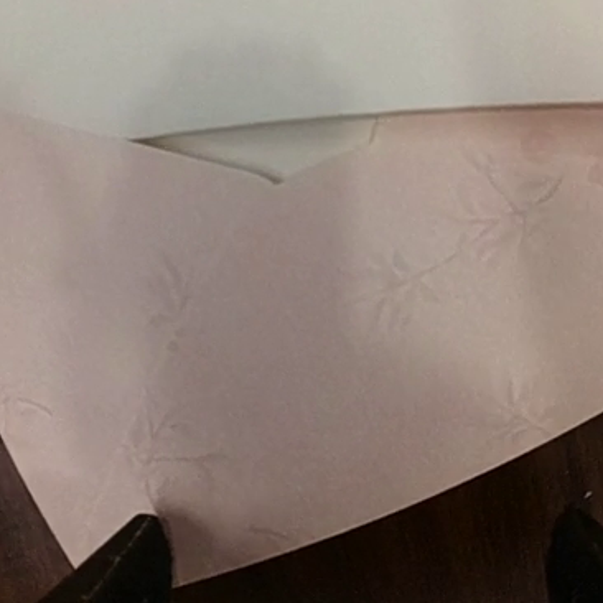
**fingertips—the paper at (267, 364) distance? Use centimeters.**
The fingertips are 3.8 cm from the paper at (267, 364).

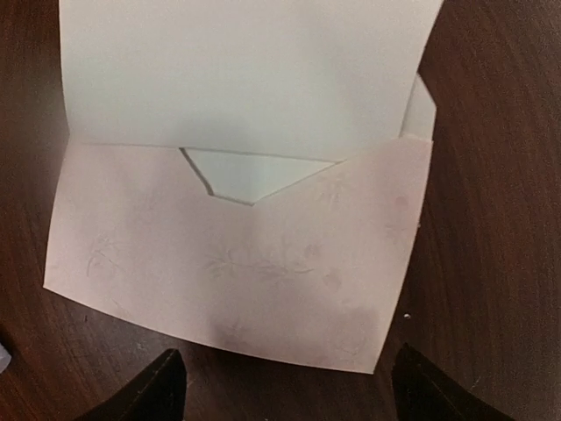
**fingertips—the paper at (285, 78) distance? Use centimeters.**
The fingertips are 10.0 cm from the paper at (285, 78).

